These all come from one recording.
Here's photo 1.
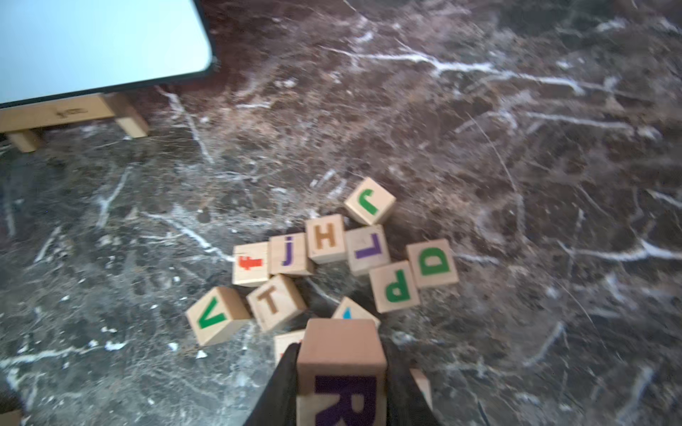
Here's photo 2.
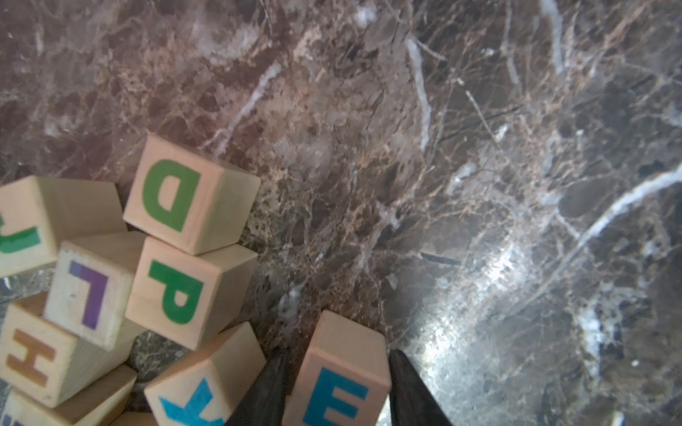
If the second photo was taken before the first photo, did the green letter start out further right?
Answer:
no
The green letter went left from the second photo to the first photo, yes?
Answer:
no
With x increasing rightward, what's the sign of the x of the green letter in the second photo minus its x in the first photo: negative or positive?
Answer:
negative
